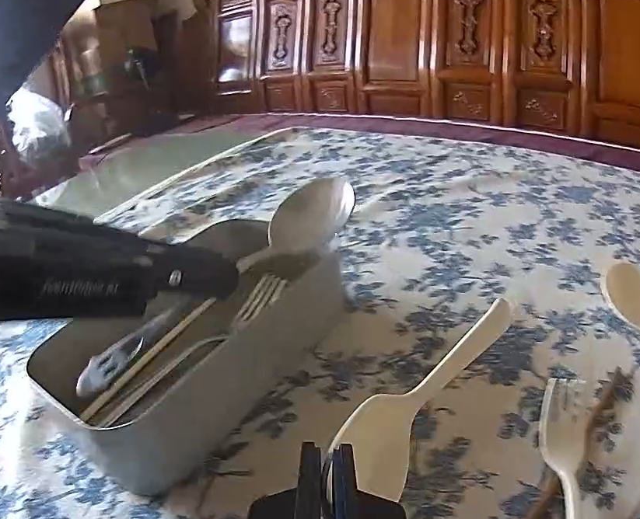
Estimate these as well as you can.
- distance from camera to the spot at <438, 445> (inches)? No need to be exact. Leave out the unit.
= 9
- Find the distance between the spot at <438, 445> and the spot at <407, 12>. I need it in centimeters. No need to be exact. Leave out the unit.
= 143
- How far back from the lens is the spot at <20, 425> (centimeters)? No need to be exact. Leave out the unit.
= 28
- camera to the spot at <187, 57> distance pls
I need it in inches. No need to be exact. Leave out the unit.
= 78
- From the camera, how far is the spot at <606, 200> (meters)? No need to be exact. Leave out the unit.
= 0.47
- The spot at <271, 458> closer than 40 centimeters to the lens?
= yes
